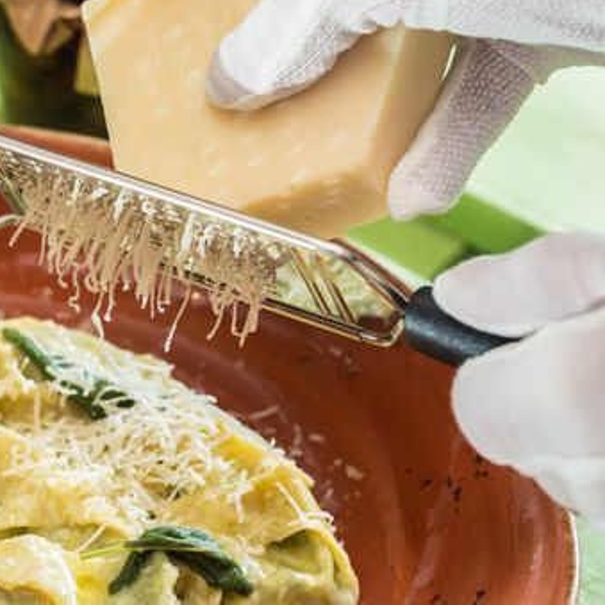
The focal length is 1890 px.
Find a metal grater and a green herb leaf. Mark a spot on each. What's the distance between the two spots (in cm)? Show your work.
Metal grater: at (290, 254), depth ≈ 61.7 cm
Green herb leaf: at (186, 555), depth ≈ 63.3 cm
Offset in the image plane ≈ 10.6 cm
Depth offset = 63.3 - 61.7 = 1.6 cm
Total distance = √(offset in the image plane² + depth offset²) = √(10.6² + 1.6²) = 10.7 cm
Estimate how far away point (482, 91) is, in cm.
61.3
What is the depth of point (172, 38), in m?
0.634
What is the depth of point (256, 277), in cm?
62.9
